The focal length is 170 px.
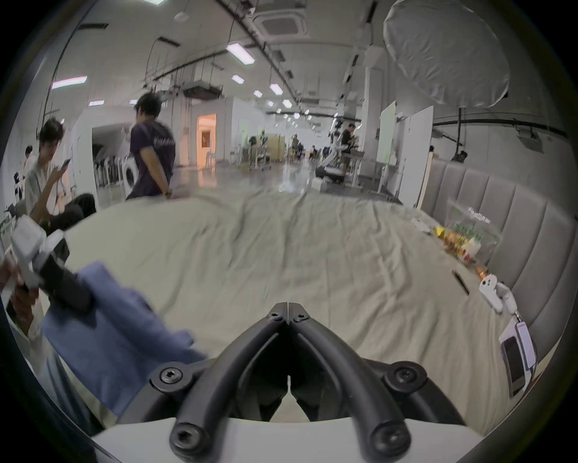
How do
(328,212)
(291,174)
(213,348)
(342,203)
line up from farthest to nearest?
(291,174), (342,203), (328,212), (213,348)

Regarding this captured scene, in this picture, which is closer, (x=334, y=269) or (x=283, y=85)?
(x=334, y=269)

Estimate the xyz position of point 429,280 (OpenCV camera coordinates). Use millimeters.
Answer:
(362, 126, 334)

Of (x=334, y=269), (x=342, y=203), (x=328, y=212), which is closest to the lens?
(x=334, y=269)

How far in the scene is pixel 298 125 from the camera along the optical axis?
6.18m

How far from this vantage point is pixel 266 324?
0.267 ft

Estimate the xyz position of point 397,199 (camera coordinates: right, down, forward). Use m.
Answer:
(2.197, -0.648, 2.988)

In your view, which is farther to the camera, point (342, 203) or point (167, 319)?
point (342, 203)

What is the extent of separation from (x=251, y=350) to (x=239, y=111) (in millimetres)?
7985

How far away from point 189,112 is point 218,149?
7.989 ft

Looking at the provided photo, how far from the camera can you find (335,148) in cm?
349.9

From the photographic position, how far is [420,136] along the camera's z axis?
1.91 metres

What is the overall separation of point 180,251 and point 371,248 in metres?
0.53

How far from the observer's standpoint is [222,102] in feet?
17.70

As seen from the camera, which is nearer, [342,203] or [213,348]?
[213,348]

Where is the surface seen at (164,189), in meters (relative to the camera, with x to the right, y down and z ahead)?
(-0.740, -0.251, 0.815)

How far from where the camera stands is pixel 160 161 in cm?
82.9

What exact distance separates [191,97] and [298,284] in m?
7.91

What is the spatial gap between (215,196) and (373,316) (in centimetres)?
85.3

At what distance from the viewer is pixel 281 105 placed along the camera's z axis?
236.69 inches

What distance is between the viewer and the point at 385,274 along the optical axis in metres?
0.36

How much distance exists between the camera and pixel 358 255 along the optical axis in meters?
0.43

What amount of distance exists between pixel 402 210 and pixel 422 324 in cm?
76.9
